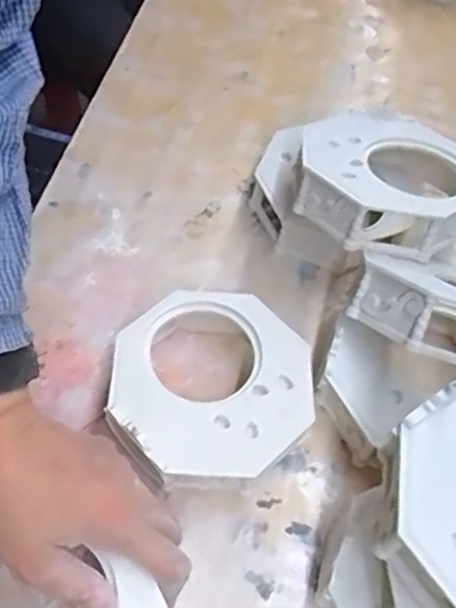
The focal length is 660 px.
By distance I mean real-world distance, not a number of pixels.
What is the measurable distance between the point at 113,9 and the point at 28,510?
3.008 feet

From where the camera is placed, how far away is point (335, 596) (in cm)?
32.5

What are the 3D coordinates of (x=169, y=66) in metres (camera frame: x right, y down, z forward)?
(-0.053, -0.212, 0.583)

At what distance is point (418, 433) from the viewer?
29.6 cm

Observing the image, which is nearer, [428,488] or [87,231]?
[428,488]

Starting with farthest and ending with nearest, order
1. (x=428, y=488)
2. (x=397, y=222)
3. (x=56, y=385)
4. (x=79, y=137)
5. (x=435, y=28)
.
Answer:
(x=435, y=28) → (x=79, y=137) → (x=397, y=222) → (x=56, y=385) → (x=428, y=488)

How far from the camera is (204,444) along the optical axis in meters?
0.358

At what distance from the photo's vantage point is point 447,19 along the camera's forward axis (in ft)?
2.165

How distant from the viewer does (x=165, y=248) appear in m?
0.478

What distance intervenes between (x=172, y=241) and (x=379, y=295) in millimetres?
168

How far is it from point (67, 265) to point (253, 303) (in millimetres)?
140

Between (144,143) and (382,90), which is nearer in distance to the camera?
(144,143)

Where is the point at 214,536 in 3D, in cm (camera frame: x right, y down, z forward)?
(-0.8, 12.9, 36.6)

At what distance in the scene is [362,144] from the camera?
0.429 meters

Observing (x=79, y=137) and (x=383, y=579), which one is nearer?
(x=383, y=579)

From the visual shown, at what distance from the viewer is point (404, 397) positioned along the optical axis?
1.259 feet

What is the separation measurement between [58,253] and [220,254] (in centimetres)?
11.6

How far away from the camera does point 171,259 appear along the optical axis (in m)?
0.471

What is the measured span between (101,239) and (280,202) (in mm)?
131

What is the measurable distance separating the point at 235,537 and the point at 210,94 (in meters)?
0.375

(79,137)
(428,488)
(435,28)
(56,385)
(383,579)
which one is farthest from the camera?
(435,28)

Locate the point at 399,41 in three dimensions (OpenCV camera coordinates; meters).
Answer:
(0.162, -0.249, 0.629)

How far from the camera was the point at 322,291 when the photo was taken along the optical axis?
1.519 ft
